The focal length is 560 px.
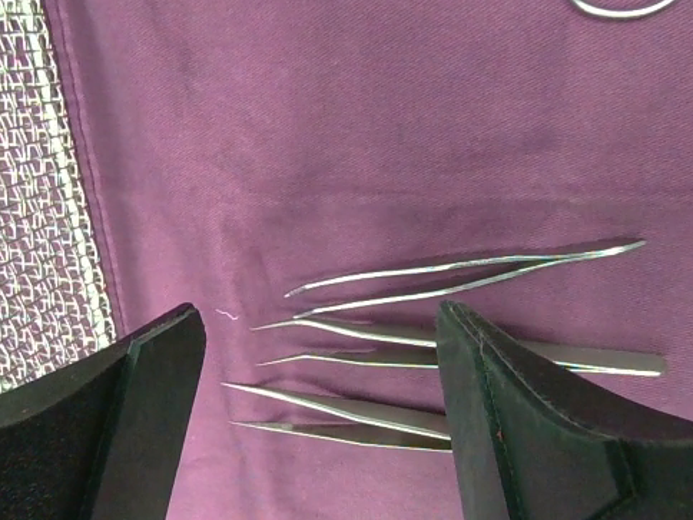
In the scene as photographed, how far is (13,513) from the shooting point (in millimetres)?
64

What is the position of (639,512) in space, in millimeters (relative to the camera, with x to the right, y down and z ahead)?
(28, 25, 55)

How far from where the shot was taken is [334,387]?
7.54 inches

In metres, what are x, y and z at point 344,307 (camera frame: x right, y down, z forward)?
(-0.001, 0.015, 0.177)

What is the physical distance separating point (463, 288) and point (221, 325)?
0.085m

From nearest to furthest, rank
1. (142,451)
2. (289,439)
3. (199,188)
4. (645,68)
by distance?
(142,451) < (645,68) < (199,188) < (289,439)

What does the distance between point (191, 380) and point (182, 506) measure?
135mm

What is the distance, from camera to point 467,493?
4.67 inches

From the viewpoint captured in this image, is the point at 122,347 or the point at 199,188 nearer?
the point at 122,347

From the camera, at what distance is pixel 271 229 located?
0.175m

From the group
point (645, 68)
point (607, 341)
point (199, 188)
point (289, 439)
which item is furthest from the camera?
point (289, 439)

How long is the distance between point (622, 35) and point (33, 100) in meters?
0.179

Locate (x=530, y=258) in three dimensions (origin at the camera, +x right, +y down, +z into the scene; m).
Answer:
(0.050, 0.000, 0.153)

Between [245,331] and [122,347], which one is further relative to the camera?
[245,331]

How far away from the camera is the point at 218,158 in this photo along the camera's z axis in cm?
17.0

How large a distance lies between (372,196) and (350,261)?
0.022 meters

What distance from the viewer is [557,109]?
137mm

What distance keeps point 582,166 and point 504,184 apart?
0.064ft

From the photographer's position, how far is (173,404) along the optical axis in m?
0.122

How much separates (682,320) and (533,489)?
0.311 ft

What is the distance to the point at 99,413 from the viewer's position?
86mm

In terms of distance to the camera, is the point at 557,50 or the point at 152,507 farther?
the point at 557,50

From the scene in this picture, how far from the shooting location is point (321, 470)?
20.8cm
